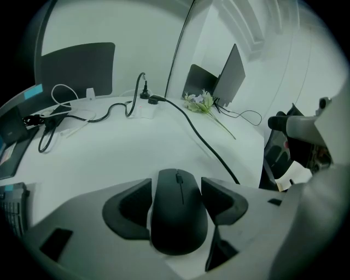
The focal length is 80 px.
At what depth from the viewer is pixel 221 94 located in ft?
1.758

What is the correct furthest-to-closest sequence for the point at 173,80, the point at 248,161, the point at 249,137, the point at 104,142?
the point at 173,80 → the point at 249,137 → the point at 248,161 → the point at 104,142

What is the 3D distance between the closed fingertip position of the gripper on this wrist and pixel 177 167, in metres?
0.034

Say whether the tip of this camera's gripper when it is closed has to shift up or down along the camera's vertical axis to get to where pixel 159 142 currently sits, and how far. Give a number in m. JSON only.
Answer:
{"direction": "up", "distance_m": 0.046}

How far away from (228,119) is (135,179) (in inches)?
24.84

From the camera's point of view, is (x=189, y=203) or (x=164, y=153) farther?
(x=164, y=153)

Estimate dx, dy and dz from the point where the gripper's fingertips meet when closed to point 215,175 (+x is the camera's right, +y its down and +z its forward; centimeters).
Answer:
(7.2, 2.0, 3.9)

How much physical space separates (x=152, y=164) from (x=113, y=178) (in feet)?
0.211

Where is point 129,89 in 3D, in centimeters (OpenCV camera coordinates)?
(-35.9, -39.1, 53.4)

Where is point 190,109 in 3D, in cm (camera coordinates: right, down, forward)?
(7.4, -15.3, 40.3)

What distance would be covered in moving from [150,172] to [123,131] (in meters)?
0.121

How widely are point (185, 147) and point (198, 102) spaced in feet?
0.942

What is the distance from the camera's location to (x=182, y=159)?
162mm

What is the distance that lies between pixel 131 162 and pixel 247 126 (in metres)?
0.924

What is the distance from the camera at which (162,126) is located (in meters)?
0.229

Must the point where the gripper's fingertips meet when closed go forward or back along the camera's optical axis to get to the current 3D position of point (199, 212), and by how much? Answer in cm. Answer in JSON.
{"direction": "back", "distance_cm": 2.8}

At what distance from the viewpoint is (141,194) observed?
0.080 meters

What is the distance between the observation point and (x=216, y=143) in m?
0.239

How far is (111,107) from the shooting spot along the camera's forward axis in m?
0.233

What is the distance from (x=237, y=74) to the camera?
1.567 ft

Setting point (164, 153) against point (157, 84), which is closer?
point (164, 153)

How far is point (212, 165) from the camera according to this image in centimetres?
16.6

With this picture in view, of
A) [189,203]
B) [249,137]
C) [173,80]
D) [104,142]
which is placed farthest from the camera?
[173,80]

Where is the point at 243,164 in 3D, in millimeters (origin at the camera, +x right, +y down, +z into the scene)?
(200, 75, 199)

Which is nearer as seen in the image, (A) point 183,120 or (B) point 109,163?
(B) point 109,163

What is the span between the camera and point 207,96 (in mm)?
384

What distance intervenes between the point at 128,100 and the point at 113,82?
345mm
